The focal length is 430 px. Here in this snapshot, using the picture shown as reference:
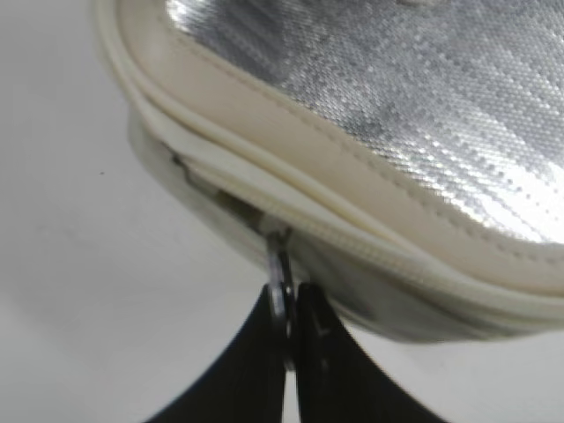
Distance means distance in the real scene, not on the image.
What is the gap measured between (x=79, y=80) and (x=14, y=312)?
0.130 m

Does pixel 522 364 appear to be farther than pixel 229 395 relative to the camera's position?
Yes

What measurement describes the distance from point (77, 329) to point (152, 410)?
5.4cm

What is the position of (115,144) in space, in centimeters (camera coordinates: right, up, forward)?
(-9.3, 2.9, 24.2)

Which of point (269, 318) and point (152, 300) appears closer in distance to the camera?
point (269, 318)

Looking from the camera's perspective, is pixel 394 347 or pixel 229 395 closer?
pixel 229 395

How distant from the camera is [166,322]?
21.9 centimetres

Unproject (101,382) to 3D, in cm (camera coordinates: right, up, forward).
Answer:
(-8.7, -9.0, 21.1)

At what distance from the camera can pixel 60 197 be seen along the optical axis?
23.4 cm

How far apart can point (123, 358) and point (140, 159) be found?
103 millimetres

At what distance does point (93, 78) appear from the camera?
25.2 centimetres

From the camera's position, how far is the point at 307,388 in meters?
0.089

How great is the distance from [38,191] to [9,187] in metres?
0.016

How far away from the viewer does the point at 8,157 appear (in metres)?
0.239

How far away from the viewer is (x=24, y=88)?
25.0 centimetres

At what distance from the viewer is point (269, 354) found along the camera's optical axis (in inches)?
3.27

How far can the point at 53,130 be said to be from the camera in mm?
243
